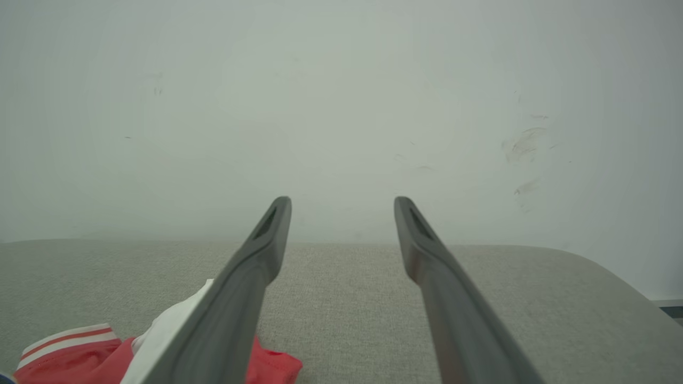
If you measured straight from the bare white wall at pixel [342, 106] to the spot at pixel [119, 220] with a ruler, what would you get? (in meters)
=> 0.642 metres.
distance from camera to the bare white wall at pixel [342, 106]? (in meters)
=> 0.510 metres.
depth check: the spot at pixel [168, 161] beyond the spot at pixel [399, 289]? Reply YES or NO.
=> YES.
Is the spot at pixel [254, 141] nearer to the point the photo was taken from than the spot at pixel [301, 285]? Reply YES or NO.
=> NO.
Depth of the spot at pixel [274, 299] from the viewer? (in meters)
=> 0.287 metres.
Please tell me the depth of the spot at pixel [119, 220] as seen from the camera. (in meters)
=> 0.655 metres.
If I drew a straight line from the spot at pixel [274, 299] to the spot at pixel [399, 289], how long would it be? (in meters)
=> 0.143 metres.
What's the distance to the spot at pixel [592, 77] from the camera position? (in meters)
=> 0.446 metres.
